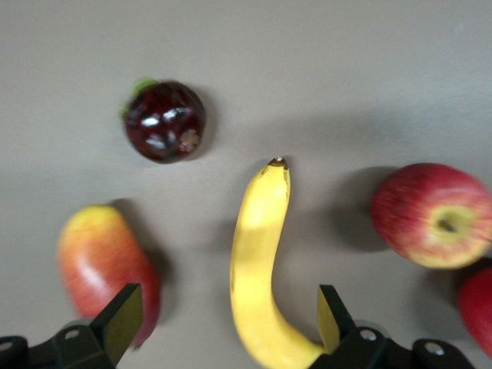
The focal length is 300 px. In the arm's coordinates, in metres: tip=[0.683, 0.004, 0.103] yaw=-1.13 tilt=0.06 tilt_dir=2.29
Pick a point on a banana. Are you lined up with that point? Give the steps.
Banana: pixel (257, 261)
Going straight down, the gripper lands at: (240, 260)
Offset right in the image ≈ 0.014 m
Offset up in the image ≈ -0.001 m
Image right, in the arm's axes = (cos(yaw), sin(yaw)) = (cos(-1.13), sin(-1.13)) = (0.427, -0.904)
Image up, in the arm's axes = (-sin(yaw), cos(yaw)) = (0.904, 0.427)
Move = offset right · image right + offset up · image up = 0.014 · (0.427, -0.904) + (-0.001) · (0.904, 0.427) = (0.005, -0.013) m
Goal = tip + move = (0.683, 0.004) + (0.005, -0.013) = (0.688, -0.009) m
Distance to move = √(0.005² + (-0.013)²) = 0.014 m
Lined up (within 0.02 m)? 0.014 < 0.02, so yes
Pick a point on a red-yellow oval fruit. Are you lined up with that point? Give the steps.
Red-yellow oval fruit: pixel (104, 265)
Going straight down, the gripper lands at: (240, 260)
Offset right in the image ≈ -0.100 m
Offset up in the image ≈ 0.001 m
Image right, in the arm's axes = (cos(yaw), sin(yaw)) = (cos(-1.13), sin(-1.13)) = (0.427, -0.904)
Image up, in the arm's axes = (-sin(yaw), cos(yaw)) = (0.904, 0.427)
Move = offset right · image right + offset up · image up = -0.100 · (0.427, -0.904) + 0.001 · (0.904, 0.427) = (-0.042, 0.091) m
Goal = tip + move = (0.683, 0.004) + (-0.042, 0.091) = (0.641, 0.095) m
Distance to move = √((-0.042)² + 0.091²) = 0.100 m
Lined up (within 0.02 m)? 0.100 ≥ 0.02, so no
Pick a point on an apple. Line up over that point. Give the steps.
Apple: pixel (433, 215)
Going straight down, the gripper lands at: (240, 260)
Offset right in the image ≈ 0.128 m
Offset up in the image ≈ 0.039 m
Image right, in the arm's axes = (cos(yaw), sin(yaw)) = (cos(-1.13), sin(-1.13)) = (0.427, -0.904)
Image up, in the arm's axes = (-sin(yaw), cos(yaw)) = (0.904, 0.427)
Move = offset right · image right + offset up · image up = 0.128 · (0.427, -0.904) + 0.039 · (0.904, 0.427) = (0.090, -0.099) m
Goal = tip + move = (0.683, 0.004) + (0.090, -0.099) = (0.773, -0.095) m
Distance to move = √(0.090² + (-0.099)²) = 0.134 m
Lined up before moving (within 0.02 m)? 0.134 ≥ 0.02, so no
